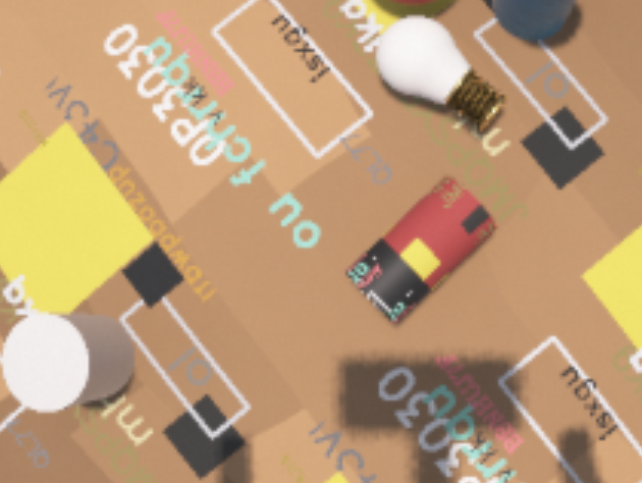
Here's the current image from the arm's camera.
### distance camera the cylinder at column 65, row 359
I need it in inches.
10.1in

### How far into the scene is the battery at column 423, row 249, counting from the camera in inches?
10.7in

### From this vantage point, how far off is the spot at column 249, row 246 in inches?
12.0in

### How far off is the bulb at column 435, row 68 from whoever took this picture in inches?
10.9in

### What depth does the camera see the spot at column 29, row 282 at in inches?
12.2in

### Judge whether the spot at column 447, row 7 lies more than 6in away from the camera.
yes

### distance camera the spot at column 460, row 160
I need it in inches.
11.8in

